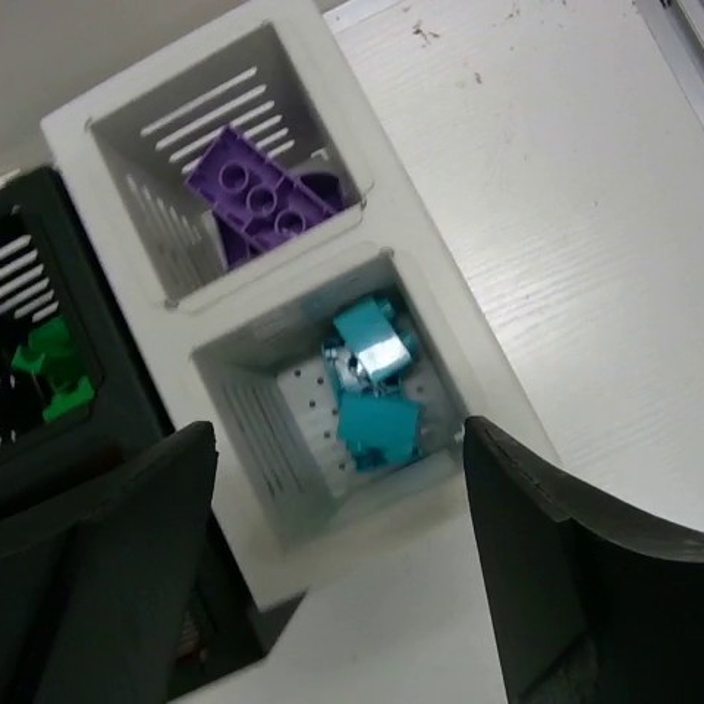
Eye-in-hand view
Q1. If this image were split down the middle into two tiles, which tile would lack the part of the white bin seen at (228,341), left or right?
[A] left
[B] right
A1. B

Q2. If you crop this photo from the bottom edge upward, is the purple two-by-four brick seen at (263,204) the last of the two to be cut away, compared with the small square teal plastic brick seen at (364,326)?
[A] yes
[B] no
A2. A

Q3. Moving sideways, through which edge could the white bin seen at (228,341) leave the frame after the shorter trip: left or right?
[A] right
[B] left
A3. B

